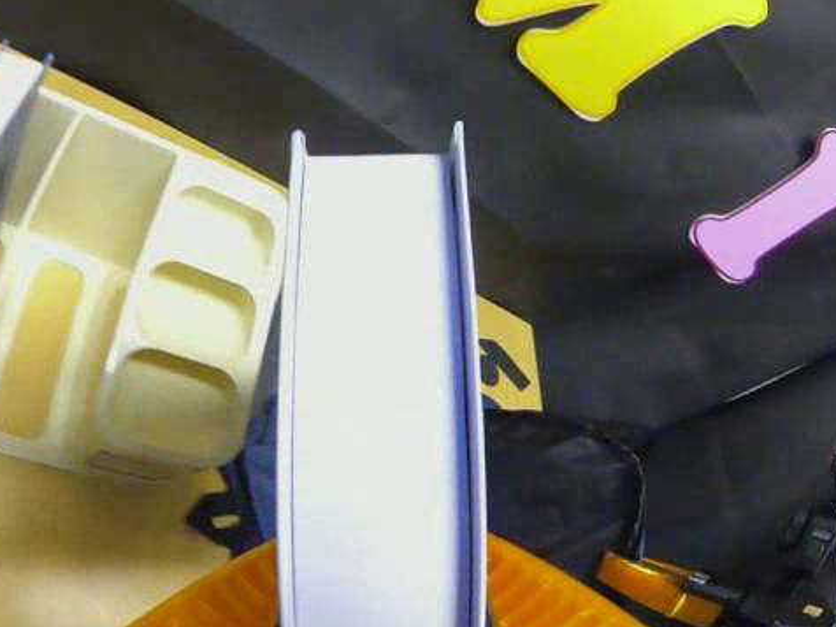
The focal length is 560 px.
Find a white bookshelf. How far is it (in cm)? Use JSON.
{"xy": [148, 334], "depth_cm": 34.0}
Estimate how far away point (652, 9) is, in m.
0.461
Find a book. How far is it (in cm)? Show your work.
Pixel: (380, 448)
Edges: (276, 479), (482, 479)
Size in the image = 482 - 276 = 206 px
True size ≈ 4.0 cm
Distance from the camera = focal length · true size / size in the image = 560 · 4.0 / 206 = 10.9 cm
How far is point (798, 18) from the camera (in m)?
0.428
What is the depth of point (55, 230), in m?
0.427
